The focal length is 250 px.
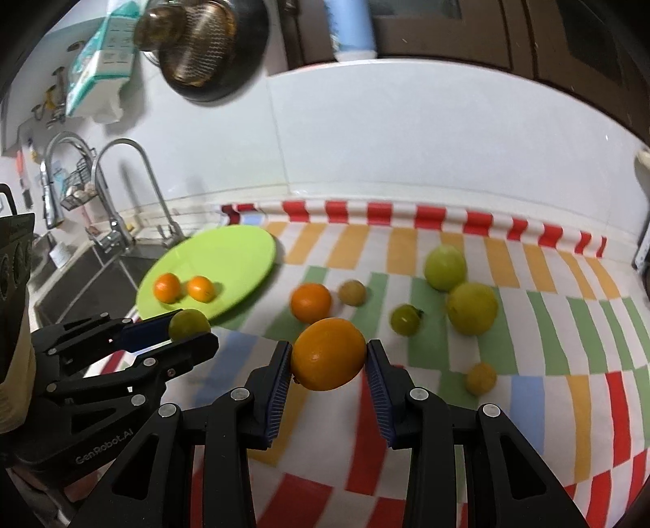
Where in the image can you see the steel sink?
(98,276)

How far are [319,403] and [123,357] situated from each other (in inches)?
10.18

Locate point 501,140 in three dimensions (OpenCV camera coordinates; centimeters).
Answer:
(23.5, -18.9, 24.0)

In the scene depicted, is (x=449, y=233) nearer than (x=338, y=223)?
Yes

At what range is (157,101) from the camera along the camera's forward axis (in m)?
0.318

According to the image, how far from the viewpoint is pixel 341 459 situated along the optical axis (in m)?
0.145

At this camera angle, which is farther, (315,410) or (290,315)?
(290,315)

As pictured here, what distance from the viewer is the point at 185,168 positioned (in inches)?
16.64

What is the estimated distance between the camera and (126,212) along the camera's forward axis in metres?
0.576

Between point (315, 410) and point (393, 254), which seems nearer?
point (315, 410)

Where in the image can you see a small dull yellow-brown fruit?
(352,293)

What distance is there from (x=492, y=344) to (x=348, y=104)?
0.336 meters

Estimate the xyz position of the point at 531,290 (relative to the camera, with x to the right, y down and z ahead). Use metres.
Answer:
(0.247, 0.013, 0.231)

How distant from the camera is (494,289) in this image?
24.3 centimetres

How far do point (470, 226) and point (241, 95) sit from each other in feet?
1.329

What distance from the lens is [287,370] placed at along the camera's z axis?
4.16 inches

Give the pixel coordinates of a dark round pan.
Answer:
(211,49)

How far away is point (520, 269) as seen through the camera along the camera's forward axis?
25.9 centimetres

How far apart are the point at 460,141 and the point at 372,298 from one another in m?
0.244

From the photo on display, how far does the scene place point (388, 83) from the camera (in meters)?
0.244

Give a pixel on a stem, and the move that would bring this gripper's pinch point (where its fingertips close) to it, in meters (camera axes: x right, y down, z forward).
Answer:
(420, 314), offset (0.080, -0.006, 0.081)
